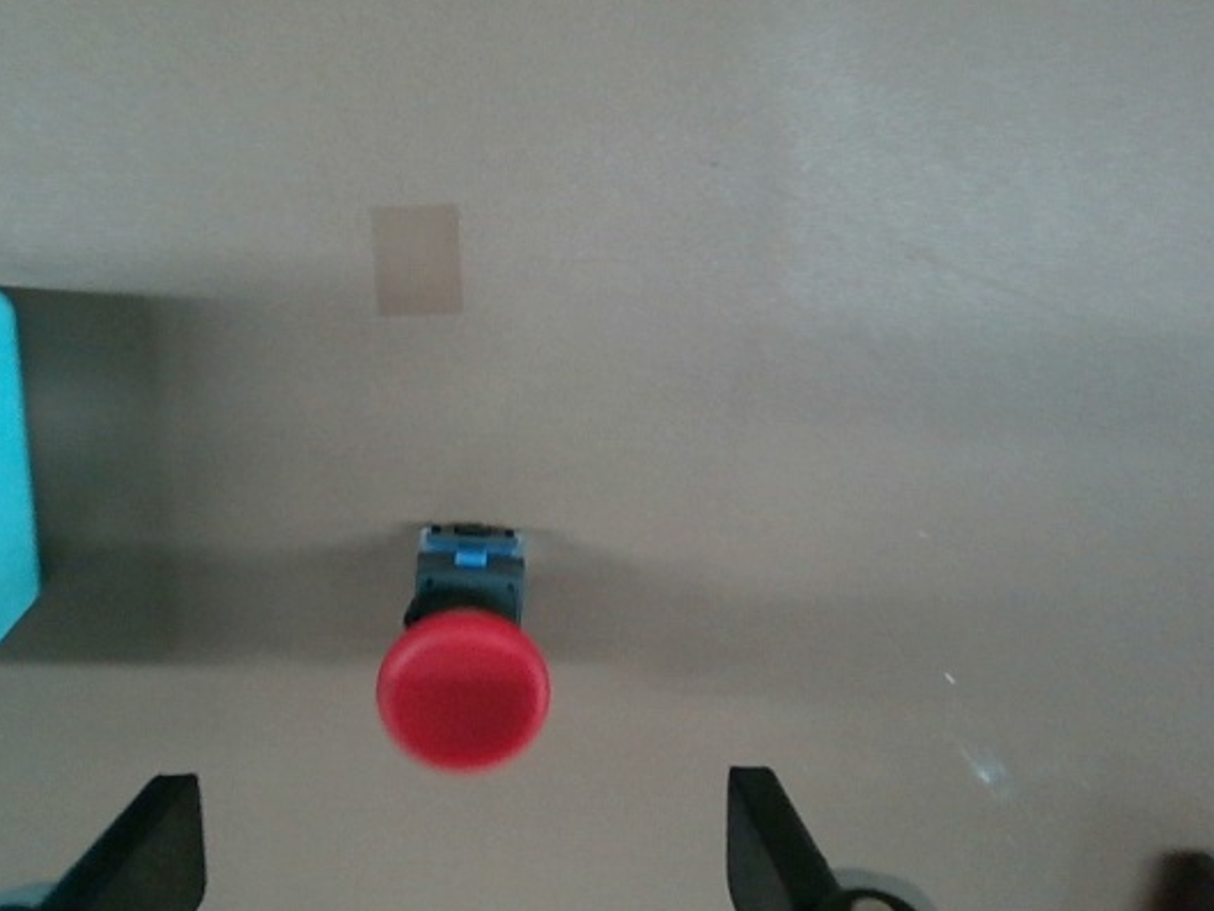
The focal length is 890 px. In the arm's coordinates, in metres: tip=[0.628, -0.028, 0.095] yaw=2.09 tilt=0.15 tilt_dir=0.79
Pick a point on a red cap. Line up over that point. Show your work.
Red cap: pixel (464, 680)
Going straight down, the gripper lands at: (472, 702)
Gap right in the image ≈ -0.001 m
Gap up in the image ≈ 0.005 m
Image right, in the arm's axes = (cos(yaw), sin(yaw)) = (cos(2.09), sin(2.09)) = (-0.496, 0.868)
Image up, in the arm's axes = (-sin(yaw), cos(yaw)) = (-0.868, -0.496)
Move = gap right × image right + gap up × image up = -0.001 × (-0.496, 0.868) + 0.005 × (-0.868, -0.496) = (-0.004, -0.003) m
New position = tip + move = (0.628, -0.028) + (-0.004, -0.003) = (0.624, -0.031) m
Length of the move = √((-0.004)² + (-0.003)²) = 0.005 m
Lined up already (within 0.02 m)? 0.005 < 0.02, so yes
